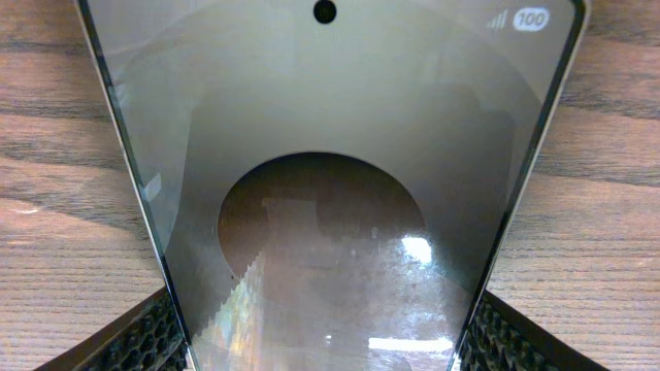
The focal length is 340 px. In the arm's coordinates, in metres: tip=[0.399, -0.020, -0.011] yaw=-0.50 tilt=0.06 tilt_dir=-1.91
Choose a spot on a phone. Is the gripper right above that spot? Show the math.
Phone: at (331, 122)
Where the gripper would land: (329, 304)
Gap right in the picture ≈ 0.001 m
Gap up in the picture ≈ 0.055 m
Picture right, in the arm's axes = (cos(yaw), sin(yaw)) = (cos(-0.50), sin(-0.50)) = (0.878, -0.479)
Picture up, in the arm's axes = (-sin(yaw), cos(yaw)) = (0.479, 0.878)
Move = gap right · picture right + gap up · picture up = 0.001 · (0.878, -0.479) + 0.055 · (0.479, 0.878) = (0.027, 0.048) m
Goal = tip + move = (0.399, -0.020) + (0.027, 0.048) = (0.426, 0.028) m
Distance to move = √(0.027² + 0.048²) = 0.055 m
Lined up (within 0.02 m)? 0.055 ≥ 0.02, so no
